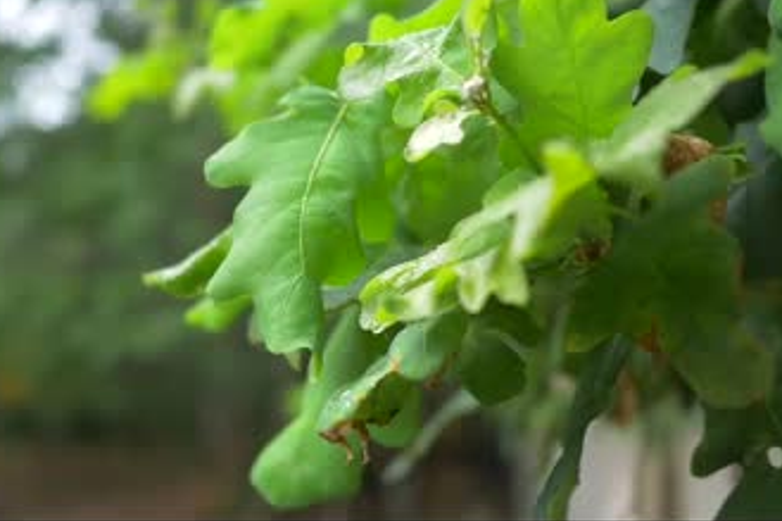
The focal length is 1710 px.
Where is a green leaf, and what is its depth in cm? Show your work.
Location: (298, 210)
Opposite edges: (265, 343), (326, 91)
Apparent size = sqrt((326 - 265)**2 + (343 - 91)**2) = 259 px
Real size ~ 9.0 cm
Depth = focal length * real size / apparent size = 1710 * 9.0 / 259 = 59.4 cm
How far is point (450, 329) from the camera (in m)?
0.528
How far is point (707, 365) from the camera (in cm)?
51.2
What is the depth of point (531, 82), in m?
0.558
